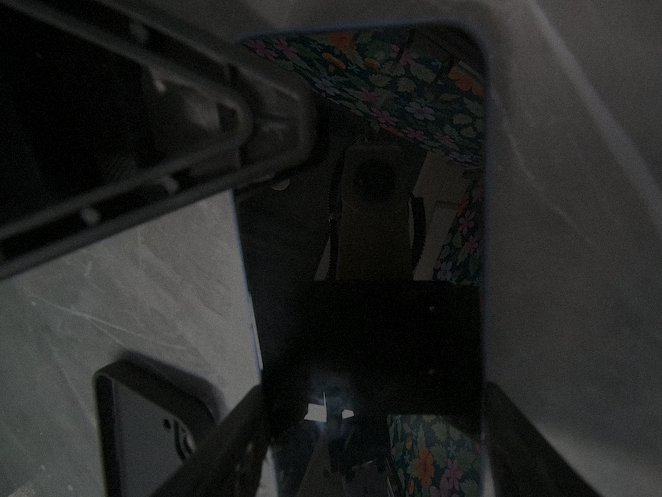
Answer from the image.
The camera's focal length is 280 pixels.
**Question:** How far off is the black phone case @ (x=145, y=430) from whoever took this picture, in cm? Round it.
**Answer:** ~17 centimeters

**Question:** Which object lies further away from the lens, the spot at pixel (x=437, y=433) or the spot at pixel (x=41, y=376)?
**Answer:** the spot at pixel (x=41, y=376)

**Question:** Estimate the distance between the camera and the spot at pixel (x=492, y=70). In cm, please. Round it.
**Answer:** ~7 centimeters

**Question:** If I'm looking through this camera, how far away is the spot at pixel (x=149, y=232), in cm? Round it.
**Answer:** ~13 centimeters

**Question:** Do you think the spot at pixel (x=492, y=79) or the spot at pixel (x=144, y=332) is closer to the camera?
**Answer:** the spot at pixel (x=492, y=79)

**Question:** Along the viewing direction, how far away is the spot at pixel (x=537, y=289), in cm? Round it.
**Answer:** ~7 centimeters

